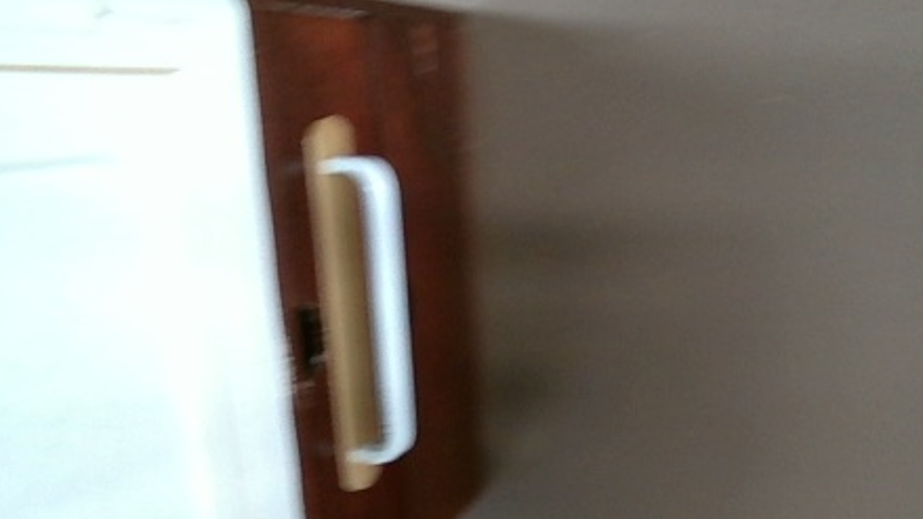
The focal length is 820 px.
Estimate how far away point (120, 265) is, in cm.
32.5
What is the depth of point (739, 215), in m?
0.475
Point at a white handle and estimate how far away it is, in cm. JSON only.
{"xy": [375, 179], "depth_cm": 41.7}
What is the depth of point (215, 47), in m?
0.355
